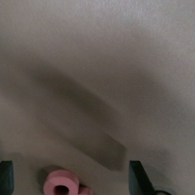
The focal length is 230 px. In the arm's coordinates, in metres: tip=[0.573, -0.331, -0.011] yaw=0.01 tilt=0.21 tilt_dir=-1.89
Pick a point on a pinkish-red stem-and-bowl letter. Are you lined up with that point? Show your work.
Pinkish-red stem-and-bowl letter: at (66, 190)
Where the gripper would land: (71, 168)
Error right in the picture ≈ -0.004 m
Error up in the picture ≈ -0.017 m
Picture right, in the arm's axes = (cos(yaw), sin(yaw)) = (cos(0.01), sin(0.01)) = (1.000, 0.010)
Picture up, in the arm's axes = (-sin(yaw), cos(yaw)) = (-0.010, 1.000)
Move = error right * picture right + error up * picture up = -0.004 * (1.000, 0.010) + (-0.017) * (-0.010, 1.000) = (-0.004, -0.017) m
Target = tip + move = (0.573, -0.331) + (-0.004, -0.017) = (0.569, -0.348) m
Distance to move = sqrt((-0.004)^2 + (-0.017)^2) = 0.017 m
Lined up (within 0.02 m)? 0.017 < 0.02, so yes
